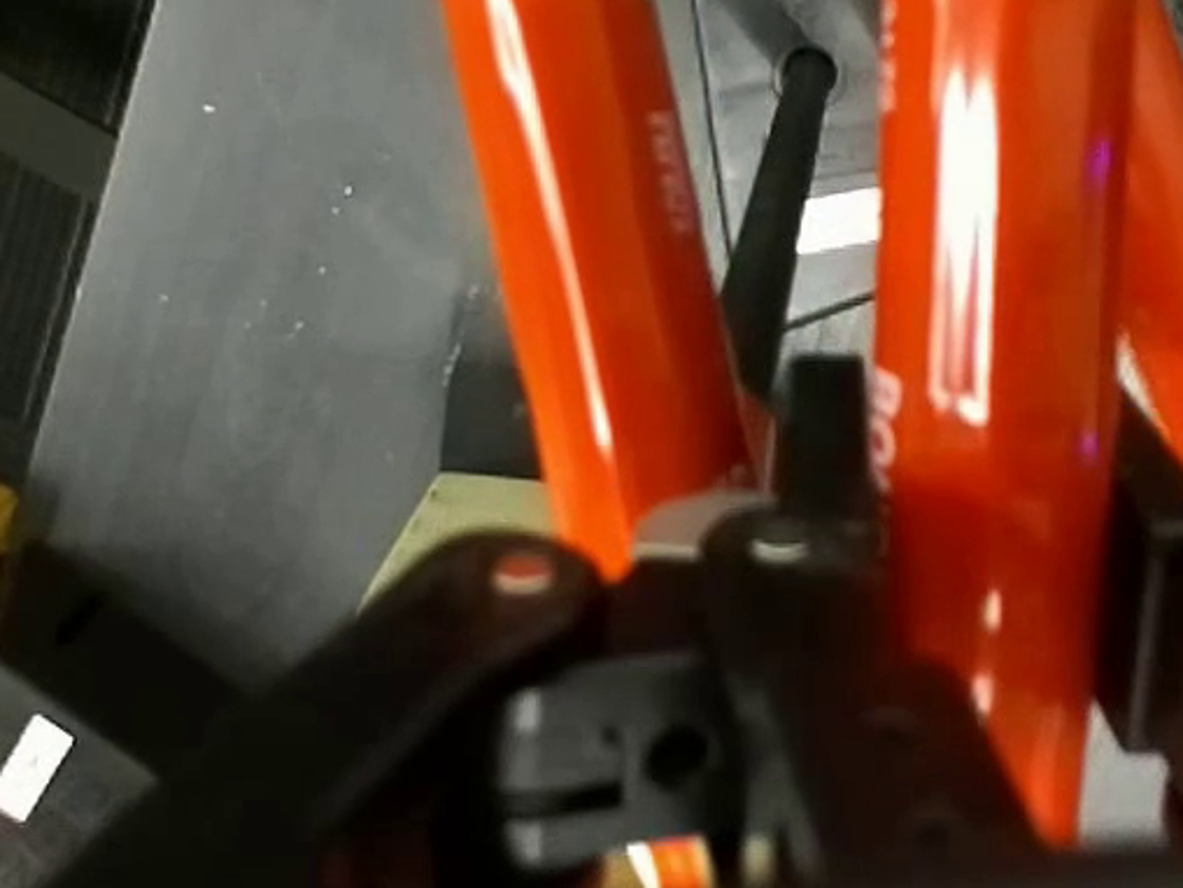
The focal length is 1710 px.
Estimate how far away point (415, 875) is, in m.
0.106
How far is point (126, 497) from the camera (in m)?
0.527
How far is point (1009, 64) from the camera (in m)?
0.132
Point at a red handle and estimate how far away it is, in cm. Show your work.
Location: (1009, 185)
Opposite edges: (877, 271), (1112, 279)
Size in the image = sqrt((1112 - 877)**2 + (279 - 271)**2) = 235 px
Actual size ~ 1.9 cm
Distance = focal length * actual size / size in the image = 1710 * 1.9 / 235 = 13.8 cm
